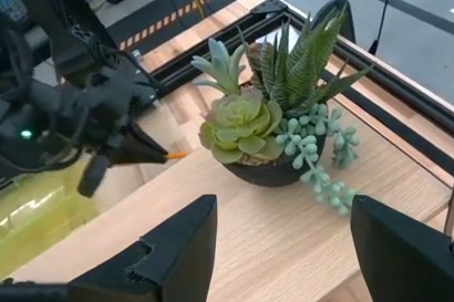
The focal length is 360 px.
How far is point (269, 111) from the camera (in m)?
0.272
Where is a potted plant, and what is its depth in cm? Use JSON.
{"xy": [268, 127], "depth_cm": 26.9}
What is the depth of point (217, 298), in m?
0.275
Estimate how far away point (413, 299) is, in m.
0.074
